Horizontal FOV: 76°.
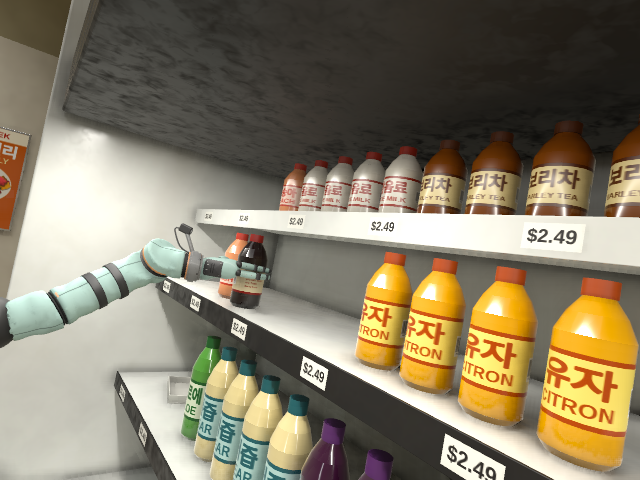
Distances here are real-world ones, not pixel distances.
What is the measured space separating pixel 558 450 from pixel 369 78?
0.49 m

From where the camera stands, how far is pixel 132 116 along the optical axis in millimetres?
1008

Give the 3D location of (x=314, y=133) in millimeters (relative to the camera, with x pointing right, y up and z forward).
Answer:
(-12, 229, 875)

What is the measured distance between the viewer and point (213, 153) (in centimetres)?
126.6

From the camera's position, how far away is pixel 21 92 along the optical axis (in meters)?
3.54

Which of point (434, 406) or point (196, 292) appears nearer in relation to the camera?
point (434, 406)

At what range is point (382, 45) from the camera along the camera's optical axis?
485mm

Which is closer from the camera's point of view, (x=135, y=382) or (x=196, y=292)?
(x=196, y=292)

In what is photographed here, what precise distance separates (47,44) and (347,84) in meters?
4.18

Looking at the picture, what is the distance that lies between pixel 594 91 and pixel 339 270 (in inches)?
30.70

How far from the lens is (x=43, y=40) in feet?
11.84

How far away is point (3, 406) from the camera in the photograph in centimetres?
105.3

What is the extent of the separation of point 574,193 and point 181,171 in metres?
1.09

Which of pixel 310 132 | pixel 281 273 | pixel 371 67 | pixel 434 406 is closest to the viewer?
pixel 434 406

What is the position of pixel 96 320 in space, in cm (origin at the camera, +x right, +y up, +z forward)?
(-64.0, -23.0, 116.5)

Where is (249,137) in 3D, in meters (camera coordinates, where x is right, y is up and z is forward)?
(-0.174, 0.253, 1.003)

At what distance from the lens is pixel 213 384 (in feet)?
2.67

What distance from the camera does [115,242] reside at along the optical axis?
117.9 centimetres

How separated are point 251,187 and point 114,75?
69.3 centimetres

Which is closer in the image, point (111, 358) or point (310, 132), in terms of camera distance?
point (310, 132)

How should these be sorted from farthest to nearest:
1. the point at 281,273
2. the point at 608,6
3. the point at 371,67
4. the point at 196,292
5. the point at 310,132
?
the point at 281,273 > the point at 196,292 > the point at 310,132 > the point at 371,67 > the point at 608,6

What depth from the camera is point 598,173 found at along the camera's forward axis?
678mm

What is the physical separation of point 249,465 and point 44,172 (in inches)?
35.96
